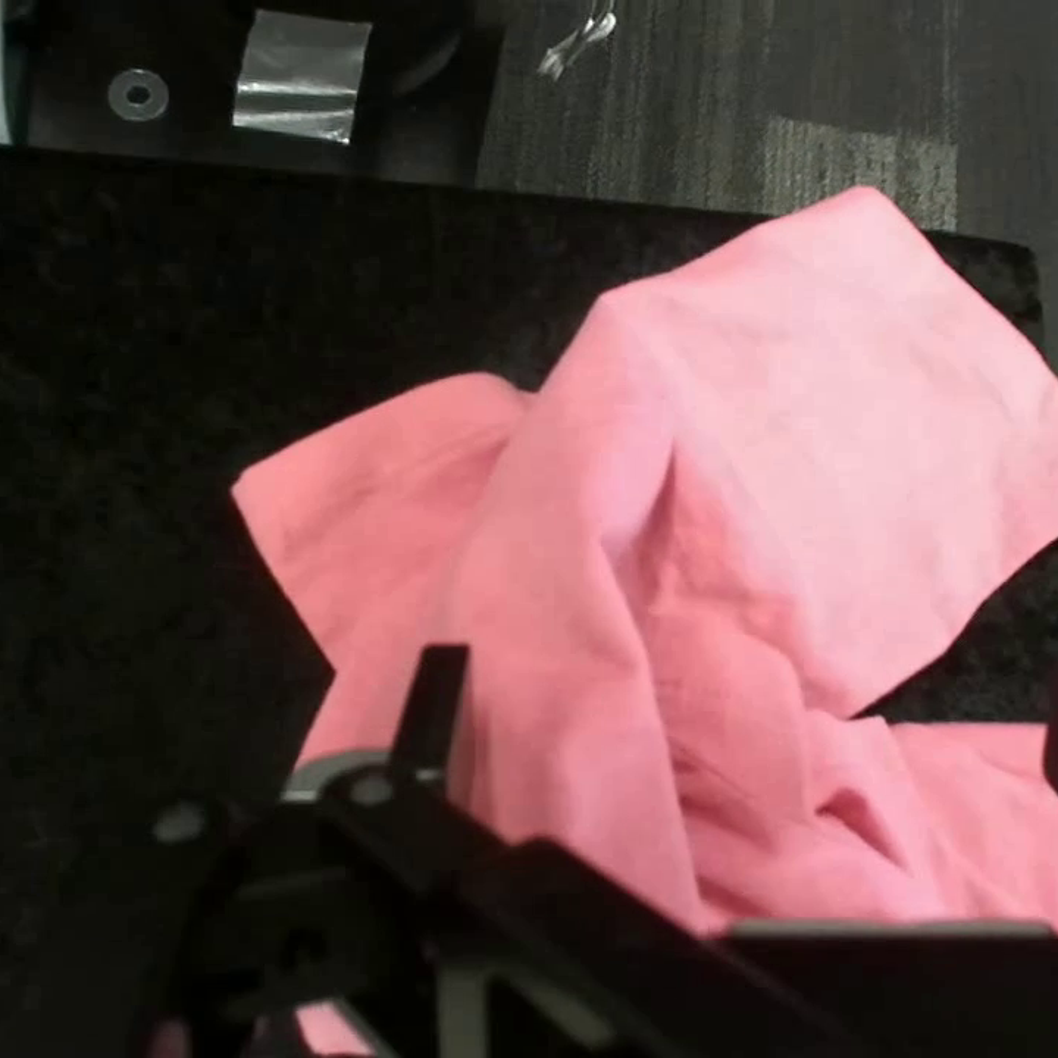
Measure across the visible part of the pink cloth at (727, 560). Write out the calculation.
Real size ≈ 18.0 cm
Endpoints: (263, 559), (1027, 562)
Size in pixels = √((1027 − 263)² + (562 − 559)²) = 764 px
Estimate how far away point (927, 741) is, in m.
0.242
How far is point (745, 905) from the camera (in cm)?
20.8
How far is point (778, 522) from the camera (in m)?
0.237
